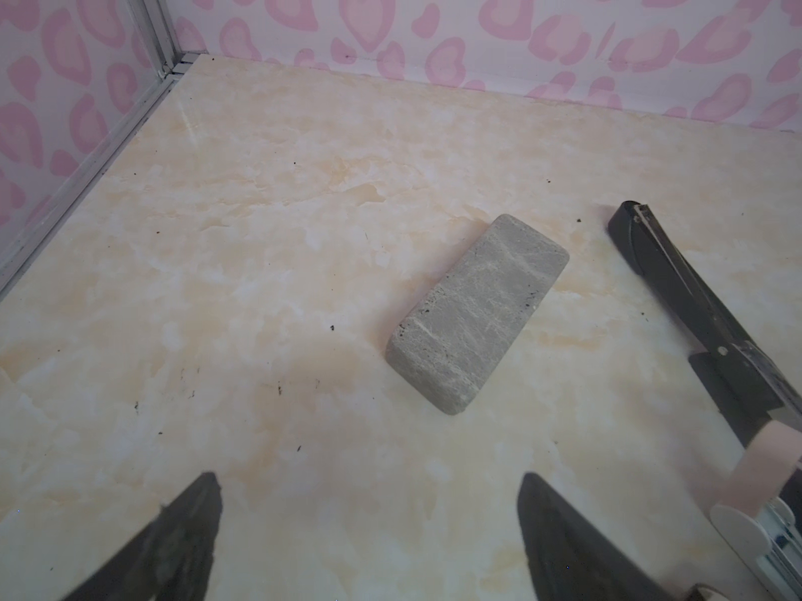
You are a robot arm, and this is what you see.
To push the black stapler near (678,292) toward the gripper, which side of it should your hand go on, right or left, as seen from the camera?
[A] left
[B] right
B
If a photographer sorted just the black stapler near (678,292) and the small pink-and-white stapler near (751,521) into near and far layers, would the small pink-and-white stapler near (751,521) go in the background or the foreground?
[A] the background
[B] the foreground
B
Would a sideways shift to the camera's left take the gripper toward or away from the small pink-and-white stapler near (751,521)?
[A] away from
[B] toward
A
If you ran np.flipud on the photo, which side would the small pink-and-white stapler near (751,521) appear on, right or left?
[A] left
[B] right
B
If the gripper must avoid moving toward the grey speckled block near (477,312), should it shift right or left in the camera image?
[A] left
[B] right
A
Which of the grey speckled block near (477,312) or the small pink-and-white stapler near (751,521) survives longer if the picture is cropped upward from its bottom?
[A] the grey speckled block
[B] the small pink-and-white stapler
A
